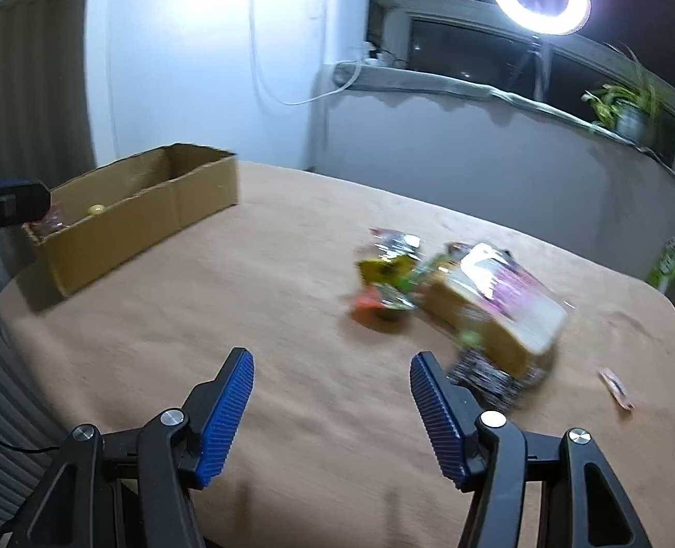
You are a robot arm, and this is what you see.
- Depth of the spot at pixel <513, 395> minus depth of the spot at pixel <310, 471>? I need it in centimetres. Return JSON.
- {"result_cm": 3.1}
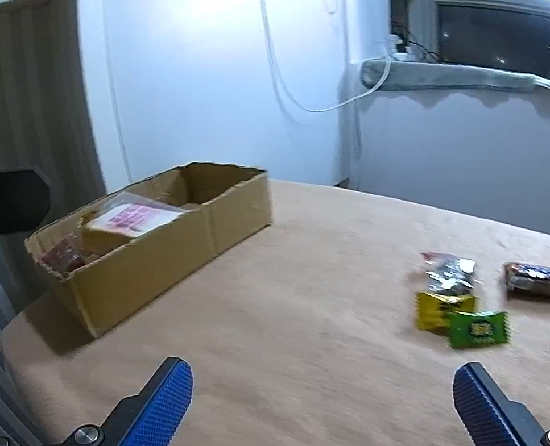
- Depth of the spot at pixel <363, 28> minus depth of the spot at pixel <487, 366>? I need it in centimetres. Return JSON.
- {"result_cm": 66.6}
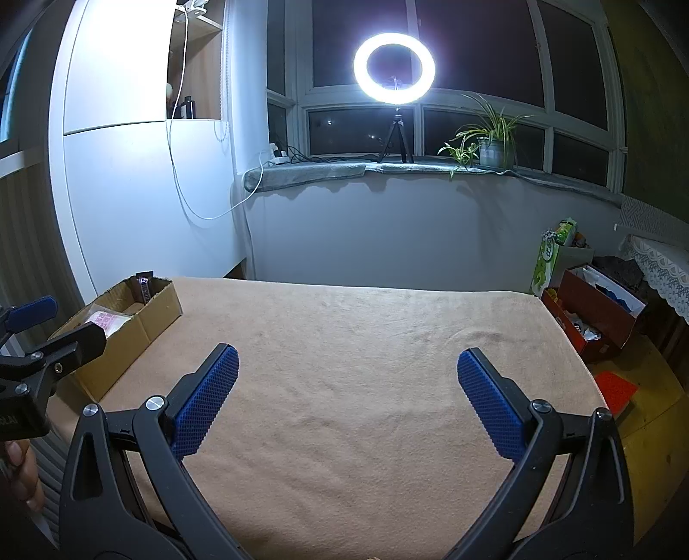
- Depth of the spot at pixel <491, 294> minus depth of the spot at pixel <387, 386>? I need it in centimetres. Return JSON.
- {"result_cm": 15.6}
